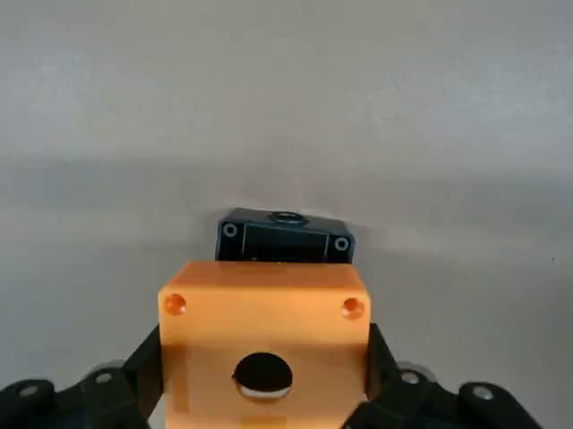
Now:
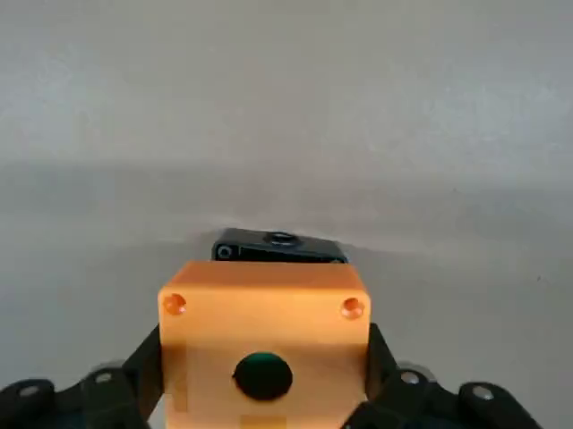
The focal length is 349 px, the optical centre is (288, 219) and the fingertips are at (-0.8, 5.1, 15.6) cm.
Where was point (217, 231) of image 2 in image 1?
[222, 211]
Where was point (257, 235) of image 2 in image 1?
[263, 214]
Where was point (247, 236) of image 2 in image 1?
[253, 215]
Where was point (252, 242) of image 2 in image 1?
[258, 221]
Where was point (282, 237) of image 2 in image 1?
[288, 216]
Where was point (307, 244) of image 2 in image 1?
[313, 223]
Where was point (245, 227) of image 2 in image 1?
[251, 207]
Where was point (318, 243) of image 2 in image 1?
[324, 222]
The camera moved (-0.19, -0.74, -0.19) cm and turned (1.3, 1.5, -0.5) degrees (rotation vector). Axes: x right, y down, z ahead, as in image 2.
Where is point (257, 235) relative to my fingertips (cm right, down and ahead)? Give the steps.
In image 1: (263, 214)
Lens distortion: small
Without the rotation = (263, 214) rotated by (-1.3, -1.5, 0.5) degrees = (254, 222)
Disparity in y = 222 - 235 = -13 px
Pixels from centre = 222 - 219 = 3 px
Depth = (focal length · move down - pixels from centre · move ahead) / disparity = (349 · (-0.74) - 3 · (-0.19)) / (-13) = (-258.26 - (-0.57)) / (-13) = -257.69 / (-13) = 19.8 cm
Right of the camera = (x - centre x) · depth / focal length = (257 - 288) · 19.8 / 349 = -1.8 cm
Down from the camera = (y - centre y) · depth / focal length = (235 - 219) · 19.8 / 349 = 0.9 cm
From the fingertips = (right, down, depth) - fingertips = (-1.8, 0.9, 19.8) - (-0.8, 5.1, 15.6) = (-1.0, -4.2, 4.2) cm
If I closed now, would that point be between the fingertips? no
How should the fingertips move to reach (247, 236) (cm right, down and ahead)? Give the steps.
In image 1: (253, 215)
Lens distortion: small
Without the rotation = (253, 215) rotated by (-1.3, -1.5, 0.5) degrees = (244, 223)
Disparity in y = 223 - 236 = -13 px
Pixels from centre = 223 - 219 = 4 px
Depth = (focal length · move down - pixels from centre · move ahead) / disparity = (349 · (-0.74) - 4 · (-0.19)) / (-13) = (-258.26 - (-0.76)) / (-13) = -257.5 / (-13) = 19.8 cm
Right of the camera = (x - centre x) · depth / focal length = (247 - 288) · 19.8 / 349 = -2.3 cm
Down from the camera = (y - centre y) · depth / focal length = (236 - 219) · 19.8 / 349 = 1.0 cm
From the fingertips = (right, down, depth) - fingertips = (-2.3, 1.0, 19.8) - (-0.8, 5.1, 15.6) = (-1.5, -4.1, 4.2) cm
If I closed now, would that point be between the fingertips? no
